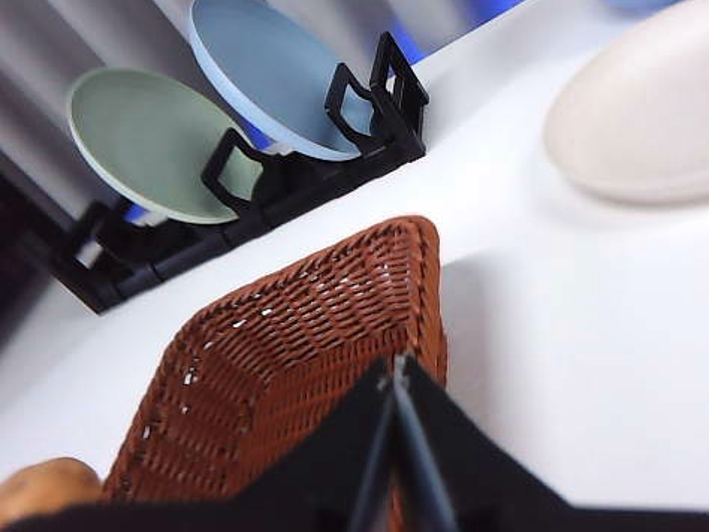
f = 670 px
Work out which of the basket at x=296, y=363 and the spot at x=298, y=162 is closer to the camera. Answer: the basket at x=296, y=363
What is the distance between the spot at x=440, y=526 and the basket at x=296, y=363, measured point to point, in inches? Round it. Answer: about 15 in
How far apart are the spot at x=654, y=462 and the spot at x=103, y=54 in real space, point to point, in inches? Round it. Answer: about 32 in
